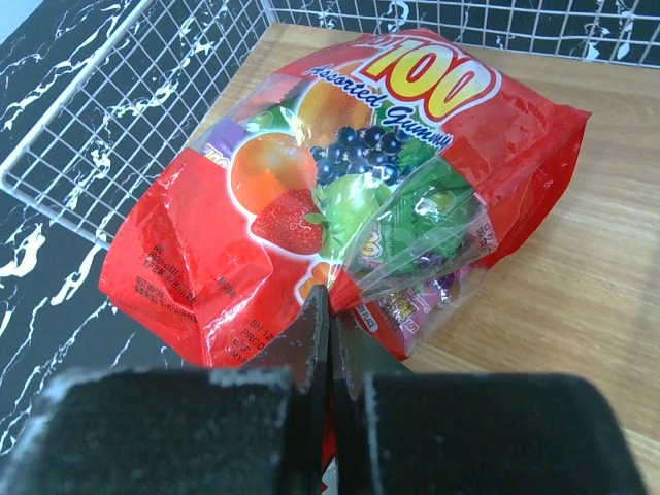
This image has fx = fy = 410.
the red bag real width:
156 millimetres.
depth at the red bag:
139 millimetres.
